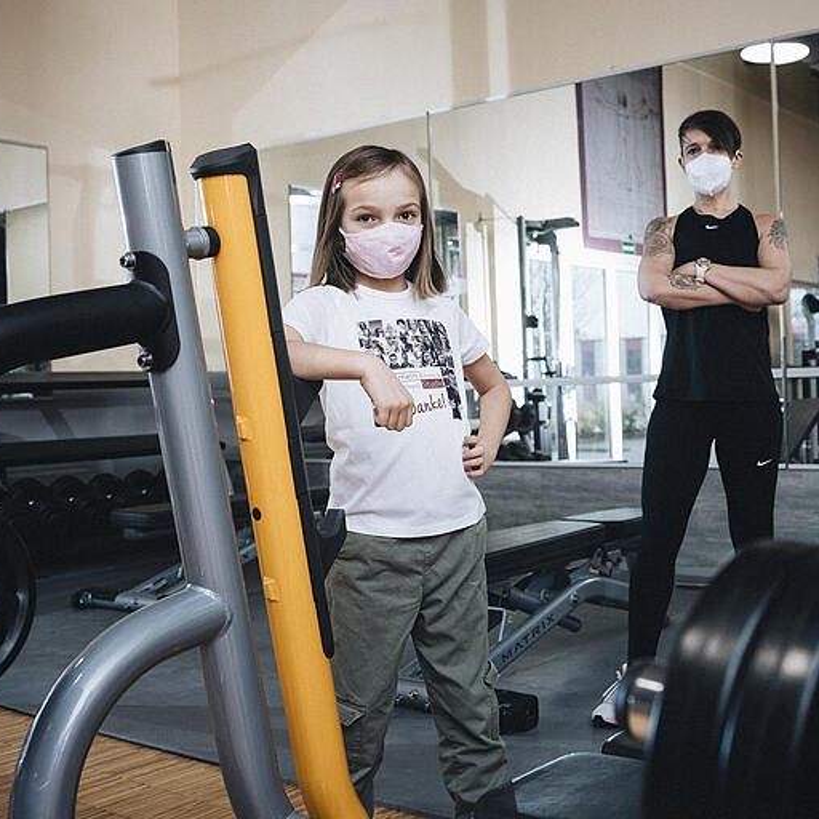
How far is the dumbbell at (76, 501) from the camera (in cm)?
435.2
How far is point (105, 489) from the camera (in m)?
4.508
